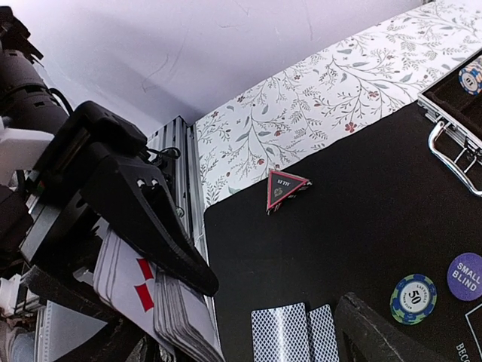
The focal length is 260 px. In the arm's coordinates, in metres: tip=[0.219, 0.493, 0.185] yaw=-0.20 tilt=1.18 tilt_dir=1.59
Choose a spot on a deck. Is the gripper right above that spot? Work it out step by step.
Deck: at (177, 309)
Spot straight below the gripper: (328, 330)
Error right in the image ≈ -0.016 m
Error up in the image ≈ -0.002 m
Image right, in the arm's axes = (cos(yaw), sin(yaw)) = (cos(-0.20), sin(-0.20)) = (0.980, -0.199)
Image up, in the arm's axes = (-sin(yaw), cos(yaw)) = (0.199, 0.980)
Move = error right × image right + error up × image up = -0.016 × (0.980, -0.199) + (-0.002) × (0.199, 0.980) = (-0.016, 0.001) m
Target = tip + move = (0.219, 0.493) + (-0.016, 0.001) = (0.203, 0.494) m
Length of the move = √((-0.016)² + 0.001²) = 0.016 m
Lined up (within 0.02 m)? 0.016 < 0.02, so yes
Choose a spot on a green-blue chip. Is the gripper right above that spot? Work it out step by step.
Green-blue chip: at (413, 299)
Spot straight below the gripper: (328, 330)
Error right in the image ≈ 0.083 m
Error up in the image ≈ 0.007 m
Image right, in the arm's axes = (cos(yaw), sin(yaw)) = (cos(-0.20), sin(-0.20)) = (0.980, -0.199)
Image up, in the arm's axes = (-sin(yaw), cos(yaw)) = (0.199, 0.980)
Move = error right × image right + error up × image up = 0.083 × (0.980, -0.199) + 0.007 × (0.199, 0.980) = (0.083, -0.010) m
Target = tip + move = (0.219, 0.493) + (0.083, -0.010) = (0.302, 0.483) m
Length of the move = √(0.083² + (-0.010)²) = 0.084 m
Lined up (within 0.02 m)? 0.084 ≥ 0.02, so no
